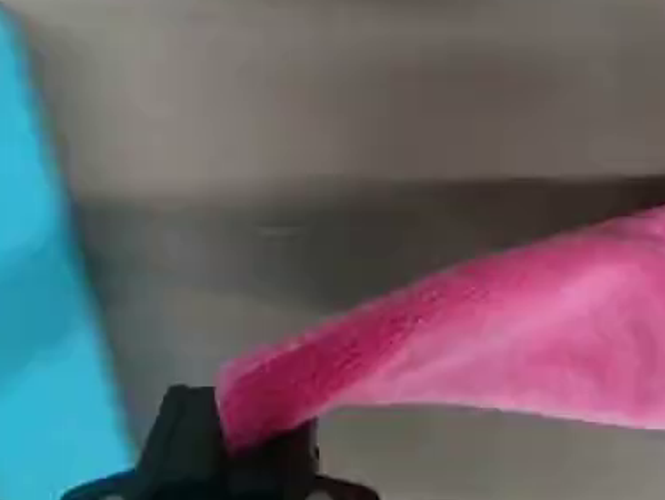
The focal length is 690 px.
The camera's distance to the surface at (410, 275) comes out to 0.24 meters.
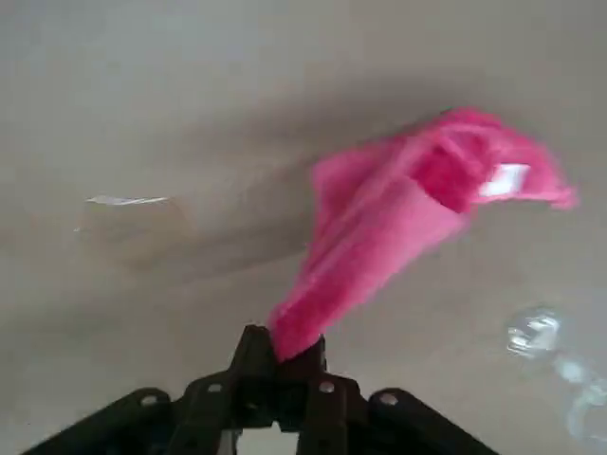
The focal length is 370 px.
The camera's distance to the surface at (276, 98) comes out to 0.26 meters.
